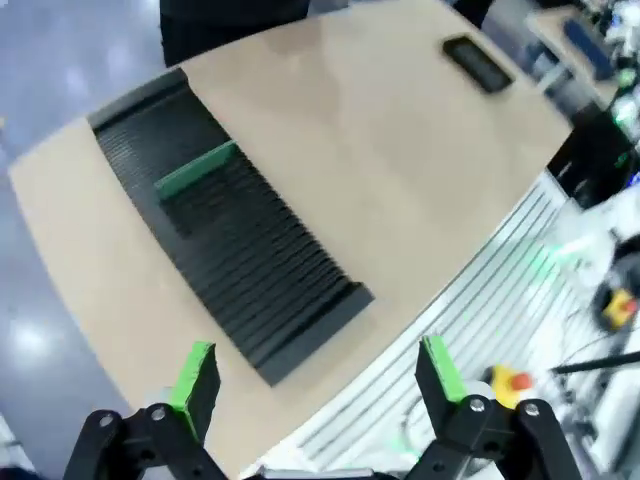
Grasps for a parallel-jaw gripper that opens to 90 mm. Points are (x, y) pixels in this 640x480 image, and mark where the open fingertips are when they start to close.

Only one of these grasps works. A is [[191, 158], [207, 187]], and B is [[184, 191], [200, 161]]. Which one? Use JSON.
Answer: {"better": "A", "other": "slips"}

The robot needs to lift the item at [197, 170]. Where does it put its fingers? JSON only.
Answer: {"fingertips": [[183, 163], [202, 189]]}

